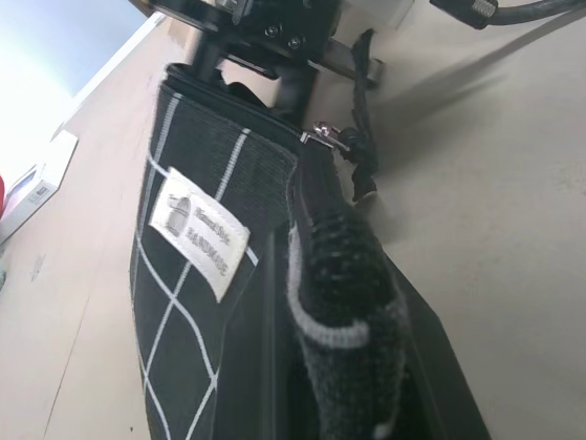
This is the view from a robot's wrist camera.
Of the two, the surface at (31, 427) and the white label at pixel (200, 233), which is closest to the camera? the white label at pixel (200, 233)
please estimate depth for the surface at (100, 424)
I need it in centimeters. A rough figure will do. 20 centimeters
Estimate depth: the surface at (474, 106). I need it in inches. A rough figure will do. 6 inches
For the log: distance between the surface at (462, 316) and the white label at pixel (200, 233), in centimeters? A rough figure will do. 8 centimeters
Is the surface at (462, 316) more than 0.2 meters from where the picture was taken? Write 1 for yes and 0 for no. 0
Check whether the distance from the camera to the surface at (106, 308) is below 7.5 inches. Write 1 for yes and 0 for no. 0
